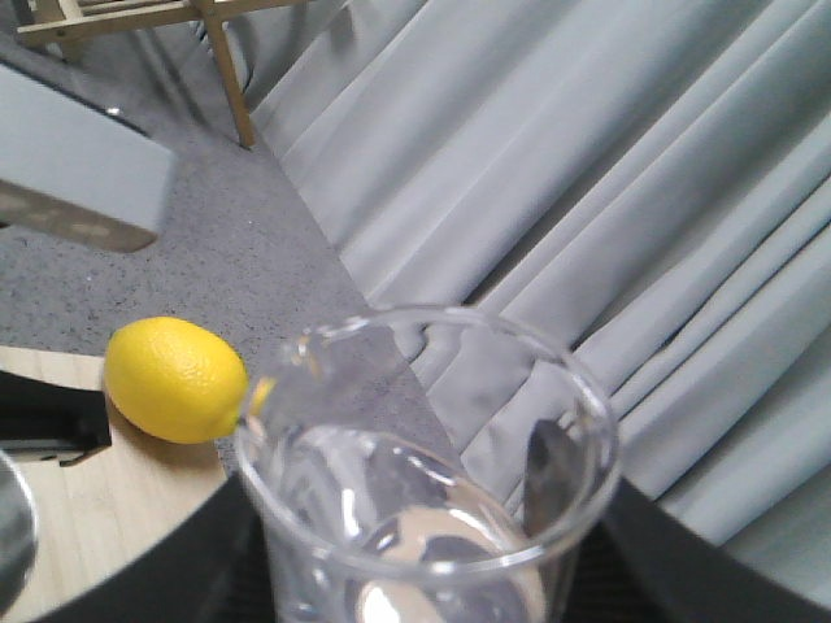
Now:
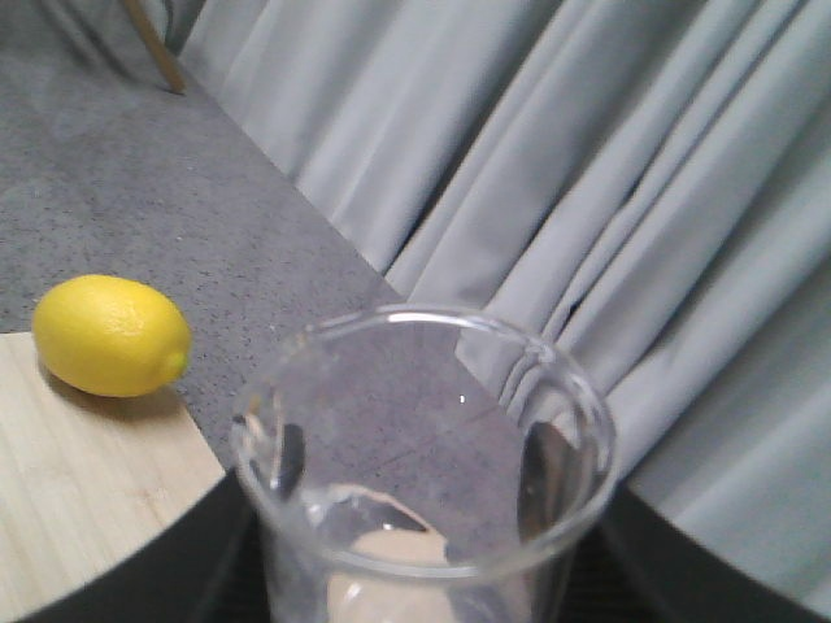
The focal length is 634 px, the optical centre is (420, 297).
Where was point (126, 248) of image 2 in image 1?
[184, 289]
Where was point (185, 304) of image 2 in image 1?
hidden
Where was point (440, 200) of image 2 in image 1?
[479, 301]
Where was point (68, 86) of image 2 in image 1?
[153, 123]
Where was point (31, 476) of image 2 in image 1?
[78, 505]
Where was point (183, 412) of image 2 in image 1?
[220, 465]
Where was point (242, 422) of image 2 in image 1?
on the gripper
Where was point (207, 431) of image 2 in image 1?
hidden
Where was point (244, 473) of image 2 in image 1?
on the gripper
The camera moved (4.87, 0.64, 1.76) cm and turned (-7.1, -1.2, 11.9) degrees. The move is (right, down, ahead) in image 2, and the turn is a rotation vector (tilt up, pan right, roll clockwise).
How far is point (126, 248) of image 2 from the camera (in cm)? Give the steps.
Match in image 1: (184, 289)
Lens distortion: small
Without the rotation = (184, 289) rotated by (7.1, 1.2, -11.9) degrees = (193, 258)
Parallax in x = 193 - 126 = 67 px
Pixels from centre = 193 - 420 = -227 px
Depth = (focal length * move right - pixels from centre * move ahead) / parallax = (634 * 4.87 - (-227) * 1.76) / 67 = (3087.58 - (-399.52)) / 67 = 3487.1 / 67 = 52.0 cm
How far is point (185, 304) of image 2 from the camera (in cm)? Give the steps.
Match in image 1: hidden, so can't triangulate
Depth ~ 50.9 cm
